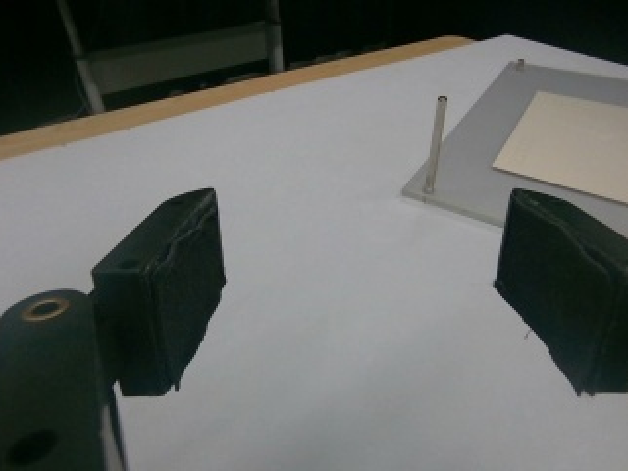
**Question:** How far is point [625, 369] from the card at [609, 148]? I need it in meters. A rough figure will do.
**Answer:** 0.35

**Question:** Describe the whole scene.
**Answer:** Two dark gripper fingers are held open over a white surface with a light wooden edge. At the upper right lies a flat grey plate with upright posts at its corners and a beige rectangular sheet on top. The area beyond the table is dark, with a pale frame visible at the upper left.

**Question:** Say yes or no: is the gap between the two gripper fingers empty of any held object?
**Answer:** Yes, it is empty.

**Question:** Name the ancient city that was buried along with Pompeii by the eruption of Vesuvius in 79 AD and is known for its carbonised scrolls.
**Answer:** Herculaneum

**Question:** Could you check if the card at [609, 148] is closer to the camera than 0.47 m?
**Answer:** Yes.

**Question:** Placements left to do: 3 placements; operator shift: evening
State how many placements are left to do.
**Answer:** 3 placements

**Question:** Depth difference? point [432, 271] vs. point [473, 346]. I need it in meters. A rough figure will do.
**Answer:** 0.04

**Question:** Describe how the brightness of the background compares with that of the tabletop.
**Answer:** The background is much darker.

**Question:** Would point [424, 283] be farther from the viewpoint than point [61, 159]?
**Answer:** No.

